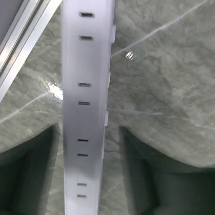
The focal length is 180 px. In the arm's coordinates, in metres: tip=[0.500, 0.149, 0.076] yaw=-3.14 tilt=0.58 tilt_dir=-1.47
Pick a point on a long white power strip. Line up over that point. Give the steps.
Long white power strip: at (85, 112)
Going straight down, the gripper lands at: (88, 129)
Error right in the picture ≈ 0.000 m
Error up in the picture ≈ 0.021 m
Picture right, in the arm's axes = (cos(yaw), sin(yaw)) = (cos(-3.14), sin(-3.14)) = (-1.000, -0.002)
Picture up, in the arm's axes = (-sin(yaw), cos(yaw)) = (0.002, -1.000)
Move = error right × picture right + error up × picture up = 0.000 × (-1.000, -0.002) + 0.021 × (0.002, -1.000) = (0.000, -0.021) m
New position = tip + move = (0.500, 0.149) + (0.000, -0.021) = (0.500, 0.128) m
Distance to move = √(0.000² + (-0.021)²) = 0.021 m
Lined up before the move (within 0.02 m)? 0.021 ≥ 0.02, so no
